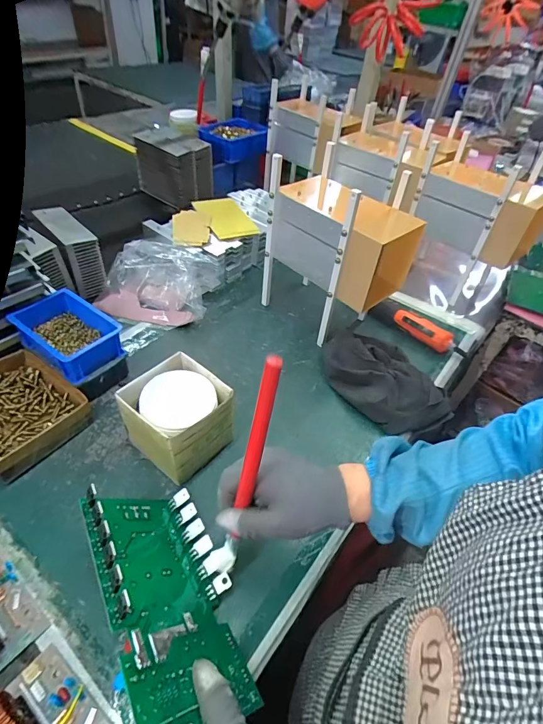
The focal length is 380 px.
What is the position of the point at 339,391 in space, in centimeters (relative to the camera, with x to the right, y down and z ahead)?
(11.4, 5.0, 64.0)

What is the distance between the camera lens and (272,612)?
41.7cm

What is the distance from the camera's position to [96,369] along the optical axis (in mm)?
565

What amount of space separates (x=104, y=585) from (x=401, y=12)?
3.615ft

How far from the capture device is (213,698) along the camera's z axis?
30.0 cm

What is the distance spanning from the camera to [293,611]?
419mm

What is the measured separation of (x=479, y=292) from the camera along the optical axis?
94.5cm

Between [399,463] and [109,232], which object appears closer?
[399,463]

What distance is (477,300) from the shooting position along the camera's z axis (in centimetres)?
96.4

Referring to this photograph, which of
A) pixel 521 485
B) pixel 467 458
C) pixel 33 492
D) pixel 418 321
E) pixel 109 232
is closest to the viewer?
pixel 521 485

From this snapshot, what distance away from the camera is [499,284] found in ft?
3.083

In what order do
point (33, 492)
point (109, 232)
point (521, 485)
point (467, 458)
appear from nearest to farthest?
point (521, 485) < point (467, 458) < point (33, 492) < point (109, 232)

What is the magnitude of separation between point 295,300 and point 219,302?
16.6 centimetres

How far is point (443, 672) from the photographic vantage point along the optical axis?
0.193m

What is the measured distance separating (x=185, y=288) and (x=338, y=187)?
33.8 cm

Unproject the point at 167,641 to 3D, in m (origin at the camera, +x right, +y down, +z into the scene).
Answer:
(-0.091, 0.246, 0.334)

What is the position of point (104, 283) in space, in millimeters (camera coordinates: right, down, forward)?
(-341, -161, 776)

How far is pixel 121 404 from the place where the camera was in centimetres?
45.8

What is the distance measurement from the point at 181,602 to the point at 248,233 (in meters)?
0.709

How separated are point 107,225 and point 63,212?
298 mm

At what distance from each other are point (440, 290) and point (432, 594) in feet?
2.868

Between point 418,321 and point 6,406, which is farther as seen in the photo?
point 418,321

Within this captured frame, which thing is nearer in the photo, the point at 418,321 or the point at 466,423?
the point at 418,321
